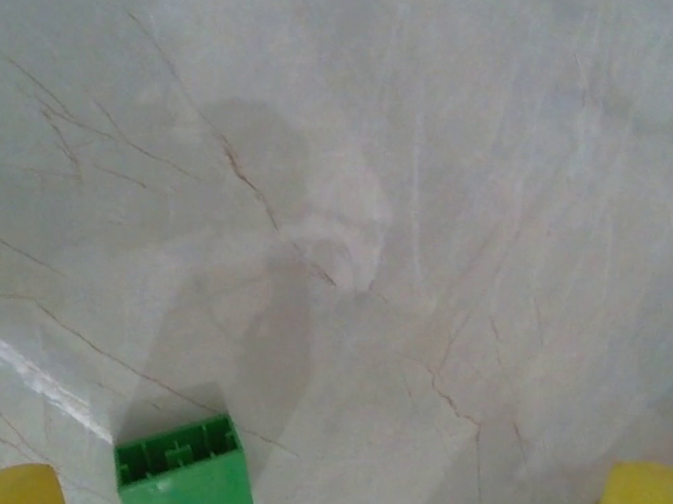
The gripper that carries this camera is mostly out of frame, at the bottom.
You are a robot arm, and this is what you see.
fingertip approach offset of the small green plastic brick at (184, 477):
3.1 centimetres
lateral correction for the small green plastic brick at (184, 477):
left
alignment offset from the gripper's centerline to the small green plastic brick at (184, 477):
left 3.6 centimetres and down 2.8 centimetres
